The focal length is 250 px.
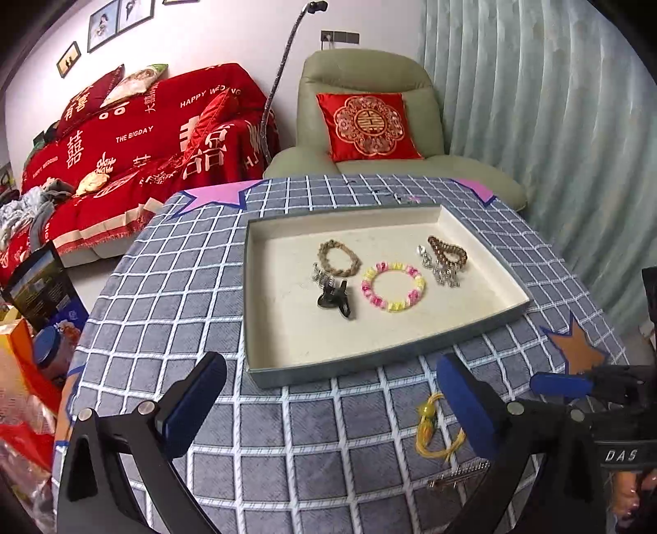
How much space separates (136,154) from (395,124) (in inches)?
58.29

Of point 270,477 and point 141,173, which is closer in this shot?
point 270,477

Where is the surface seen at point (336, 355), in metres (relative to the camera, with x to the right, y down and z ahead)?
(0.004, 0.062, 0.207)

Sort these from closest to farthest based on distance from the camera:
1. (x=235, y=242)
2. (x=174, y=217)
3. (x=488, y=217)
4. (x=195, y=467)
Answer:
(x=195, y=467) → (x=235, y=242) → (x=174, y=217) → (x=488, y=217)

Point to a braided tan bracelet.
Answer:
(338, 256)

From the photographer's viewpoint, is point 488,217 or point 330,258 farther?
point 488,217

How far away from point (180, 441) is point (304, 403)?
0.126m

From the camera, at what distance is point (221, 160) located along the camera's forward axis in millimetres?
766

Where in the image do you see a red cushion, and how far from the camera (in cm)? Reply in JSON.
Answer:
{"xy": [367, 121], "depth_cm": 91.8}

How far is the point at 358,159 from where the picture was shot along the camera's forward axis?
94.8cm

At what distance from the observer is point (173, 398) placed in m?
0.069

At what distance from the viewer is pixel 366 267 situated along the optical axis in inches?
11.36

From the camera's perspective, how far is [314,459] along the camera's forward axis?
146 millimetres

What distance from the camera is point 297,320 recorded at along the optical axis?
233 mm

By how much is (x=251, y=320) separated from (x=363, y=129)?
39.32 inches

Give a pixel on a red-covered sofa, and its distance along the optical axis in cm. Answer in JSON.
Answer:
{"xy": [136, 143], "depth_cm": 103.5}

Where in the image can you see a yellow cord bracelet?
(431, 427)

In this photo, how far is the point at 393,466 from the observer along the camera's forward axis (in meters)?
0.140

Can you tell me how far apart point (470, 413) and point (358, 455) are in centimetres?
11.2

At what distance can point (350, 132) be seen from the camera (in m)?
0.921

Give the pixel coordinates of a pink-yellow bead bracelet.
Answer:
(391,286)

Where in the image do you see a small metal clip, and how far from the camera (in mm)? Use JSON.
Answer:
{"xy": [459, 474], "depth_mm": 128}

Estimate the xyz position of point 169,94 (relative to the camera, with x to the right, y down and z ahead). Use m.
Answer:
(-0.965, -1.109, 0.959)
